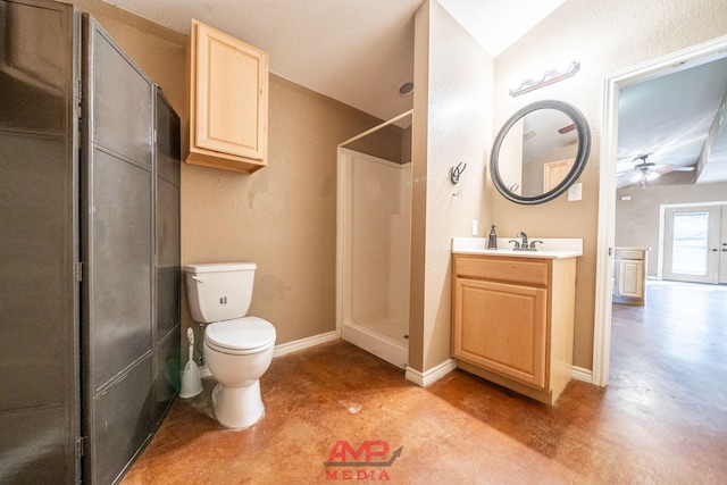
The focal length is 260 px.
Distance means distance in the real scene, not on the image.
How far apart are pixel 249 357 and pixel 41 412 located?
2.01 feet

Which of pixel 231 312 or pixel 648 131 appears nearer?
pixel 231 312

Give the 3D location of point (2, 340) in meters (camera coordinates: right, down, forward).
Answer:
(-1.07, 0.29, 0.78)

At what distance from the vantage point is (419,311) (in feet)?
5.47

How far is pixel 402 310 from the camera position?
2725 mm

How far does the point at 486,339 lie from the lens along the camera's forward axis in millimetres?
1631

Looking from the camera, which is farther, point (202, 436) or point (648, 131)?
point (648, 131)

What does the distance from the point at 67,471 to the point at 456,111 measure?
247 cm

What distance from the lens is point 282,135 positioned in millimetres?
2062

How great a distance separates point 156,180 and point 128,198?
0.25 m

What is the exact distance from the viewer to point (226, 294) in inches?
63.2

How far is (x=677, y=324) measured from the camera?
2.82 metres

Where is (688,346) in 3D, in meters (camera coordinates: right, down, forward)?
(2.75, 0.88, 2.21)

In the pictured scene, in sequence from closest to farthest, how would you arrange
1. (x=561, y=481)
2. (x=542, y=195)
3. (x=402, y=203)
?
1. (x=561, y=481)
2. (x=542, y=195)
3. (x=402, y=203)

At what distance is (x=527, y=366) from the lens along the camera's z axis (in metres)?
1.46

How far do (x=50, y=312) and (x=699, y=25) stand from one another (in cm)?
313

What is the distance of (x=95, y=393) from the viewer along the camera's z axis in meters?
0.86

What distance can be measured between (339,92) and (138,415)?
2.44 metres

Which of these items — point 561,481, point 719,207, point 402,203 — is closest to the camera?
point 561,481

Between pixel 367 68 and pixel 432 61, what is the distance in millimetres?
618

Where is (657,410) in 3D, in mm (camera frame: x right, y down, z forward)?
(1570, 899, 1399)

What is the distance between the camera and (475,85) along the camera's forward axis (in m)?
1.97

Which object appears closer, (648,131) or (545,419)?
(545,419)
